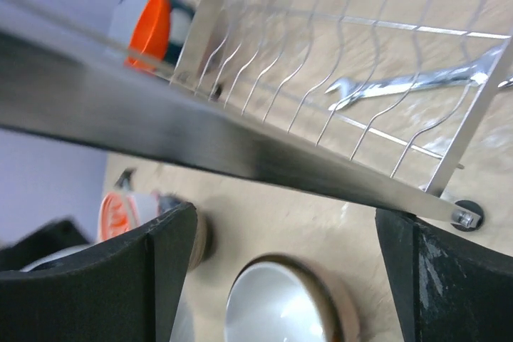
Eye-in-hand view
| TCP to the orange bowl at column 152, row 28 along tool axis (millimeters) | 348 |
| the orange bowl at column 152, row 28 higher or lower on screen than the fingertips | higher |
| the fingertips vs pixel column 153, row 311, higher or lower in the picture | higher |
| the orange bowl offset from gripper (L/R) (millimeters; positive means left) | 191 |
